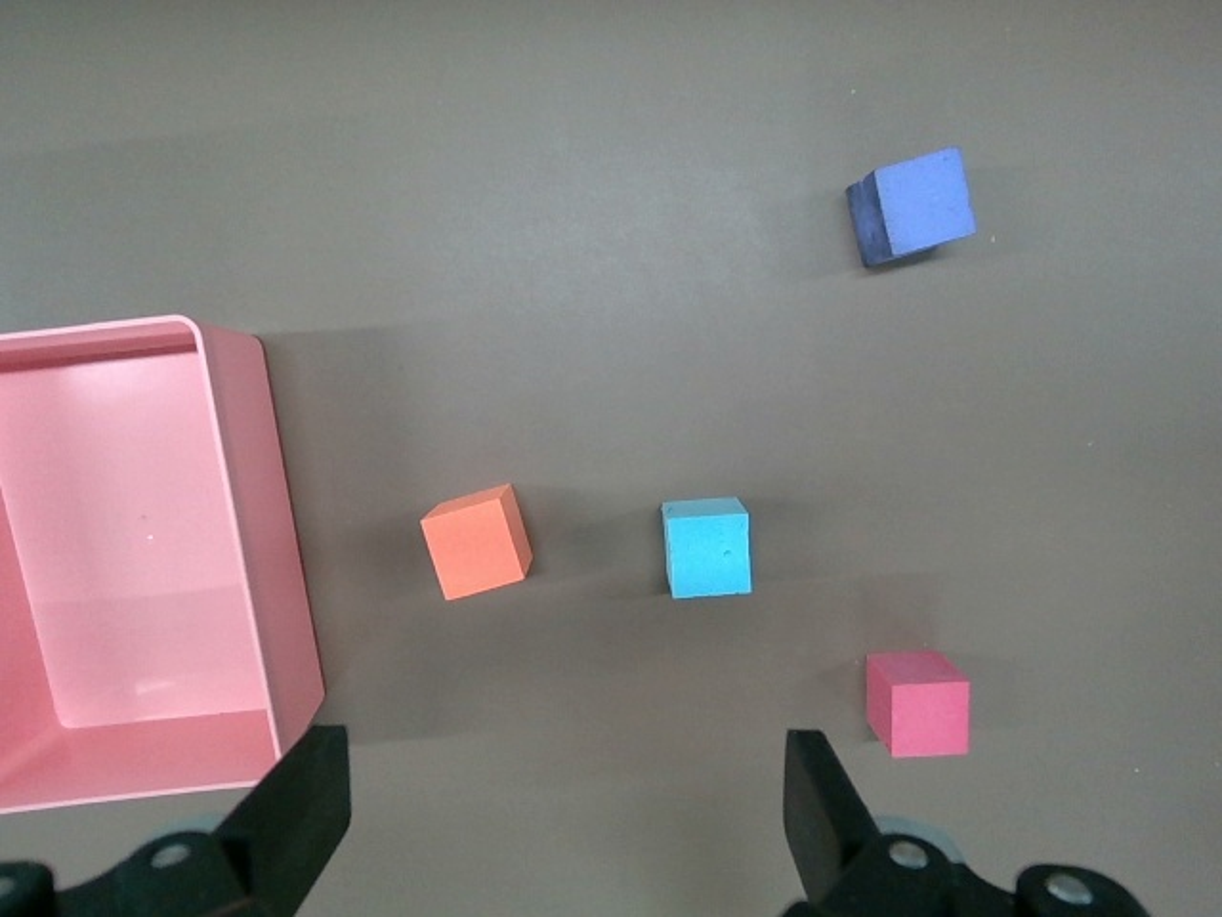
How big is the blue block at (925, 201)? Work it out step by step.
Actual size ≈ 7.7 cm
Edges: (853, 223), (967, 190)
Size in the image = √((967 − 853)² + (223 − 190)²) = 119 px
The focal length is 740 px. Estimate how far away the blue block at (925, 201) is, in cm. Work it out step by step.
Distance = focal length × actual size / size in the image = 740 × 7.7 / 119 = 47.9 cm
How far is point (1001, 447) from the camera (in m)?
0.578
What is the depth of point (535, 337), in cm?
56.3
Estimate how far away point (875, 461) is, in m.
0.579
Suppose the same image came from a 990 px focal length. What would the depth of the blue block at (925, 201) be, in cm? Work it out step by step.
Distance = focal length × actual size / size in the image = 990 × 7.7 / 119 = 64.1 cm
